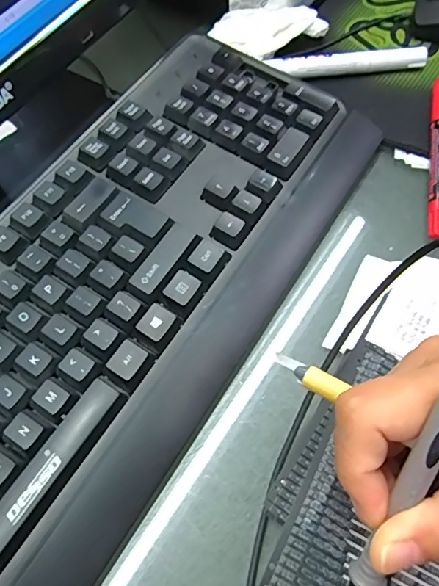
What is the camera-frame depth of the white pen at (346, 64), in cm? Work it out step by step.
Opposite edges: (272, 67), (428, 55)
Physical size parallel to the image plane ≈ 11.8 cm
Size in pixels = √((428 − 272)² + (67 − 55)²) = 156 px
Focal length ≈ 490 px
Depth = focal length × physical size / size in pixels = 490 × 11.8 / 156 = 37.1 cm
